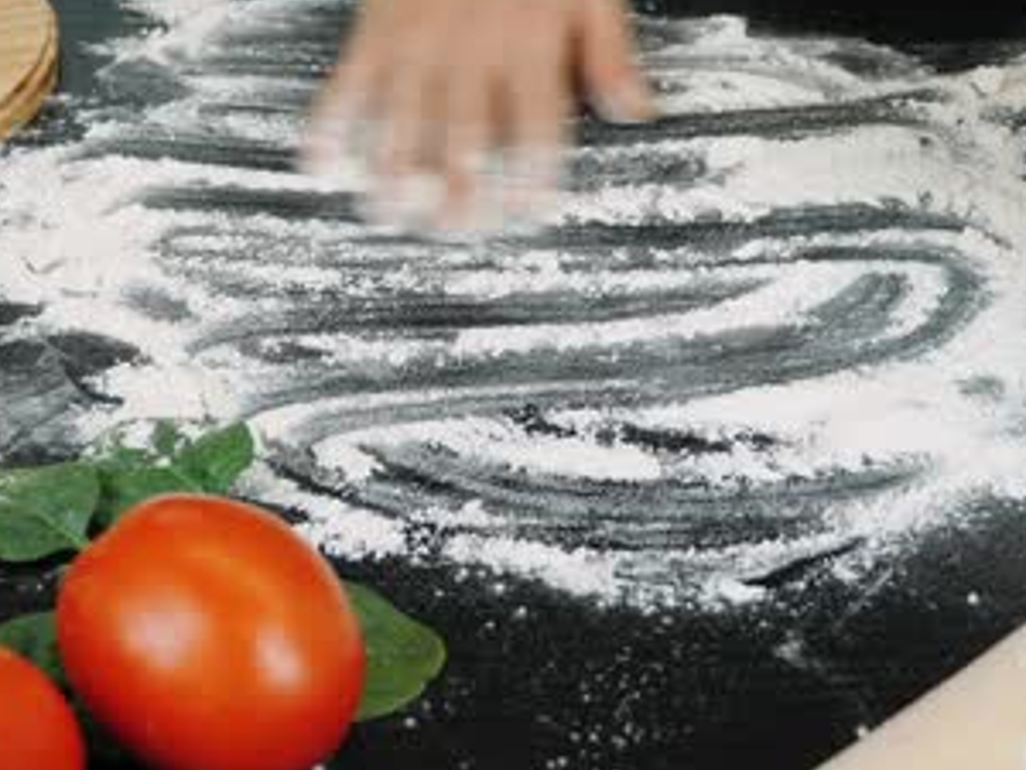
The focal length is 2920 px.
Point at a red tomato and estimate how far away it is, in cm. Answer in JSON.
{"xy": [213, 645], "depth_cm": 73.7}
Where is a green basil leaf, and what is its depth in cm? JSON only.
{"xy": [22, 508], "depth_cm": 83.8}
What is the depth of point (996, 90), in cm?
106.1
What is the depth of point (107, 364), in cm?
92.2
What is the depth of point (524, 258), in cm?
97.2
